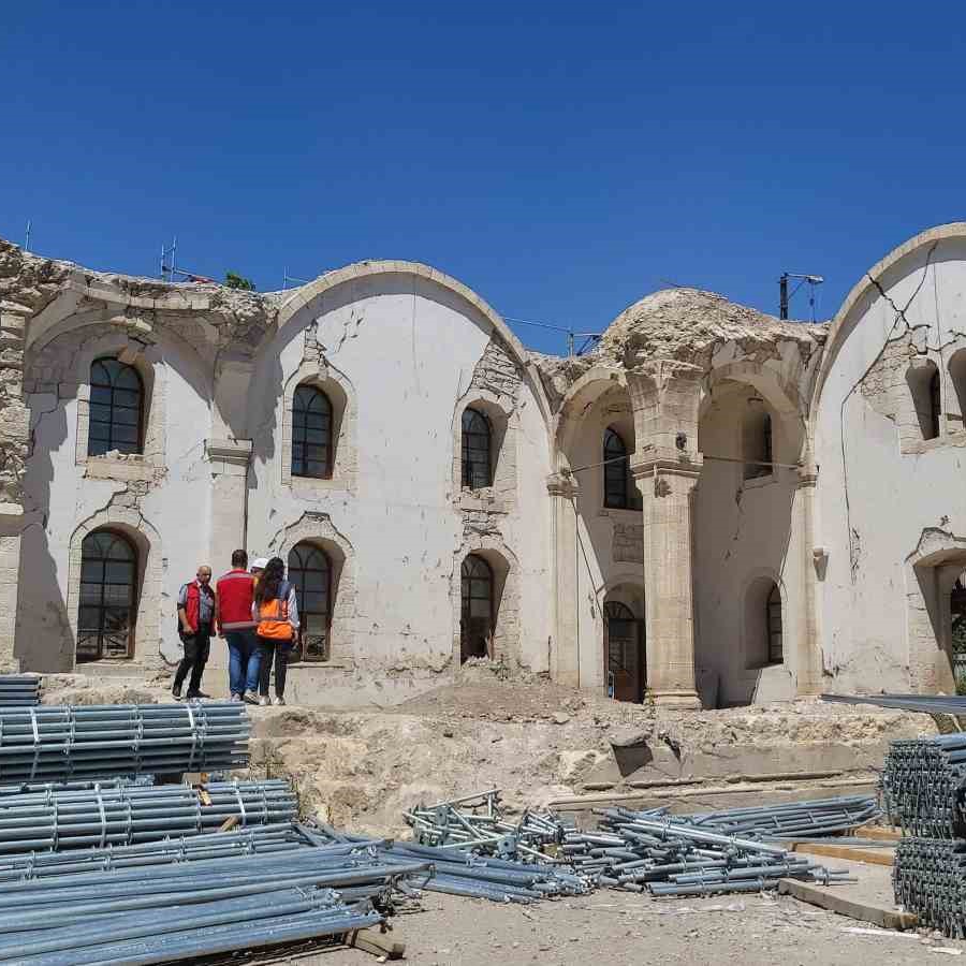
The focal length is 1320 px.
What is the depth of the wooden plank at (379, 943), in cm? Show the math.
Edge pixels: (346, 939), (405, 949)
Real size ≈ 31.9 cm
Size in the image = sqrt((405 - 346)^2 + (949 - 939)^2) = 60 px
Distance = focal length * real size / size in the image = 1320 * 31.9 / 60 = 701.8 cm
